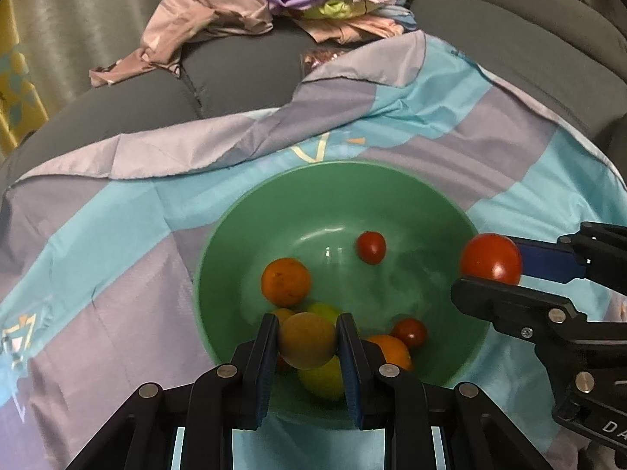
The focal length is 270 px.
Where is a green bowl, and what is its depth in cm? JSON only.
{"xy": [303, 197], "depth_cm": 23.5}
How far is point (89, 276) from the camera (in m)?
0.27
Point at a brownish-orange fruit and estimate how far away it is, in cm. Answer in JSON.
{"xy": [306, 340], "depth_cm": 10.1}
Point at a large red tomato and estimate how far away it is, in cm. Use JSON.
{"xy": [490, 258], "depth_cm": 9.0}
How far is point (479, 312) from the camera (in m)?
0.09
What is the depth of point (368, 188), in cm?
23.1
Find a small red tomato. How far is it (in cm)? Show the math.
Position in the image: (372, 247)
Edge pixels: (370, 264), (372, 231)
Apparent size = sqrt((372 - 370)^2 + (264 - 231)^2) = 33 px
Physical size: about 3.1 cm
Distance = focal length * physical size / apparent size = 270 * 3.1 / 33 = 25.4 cm
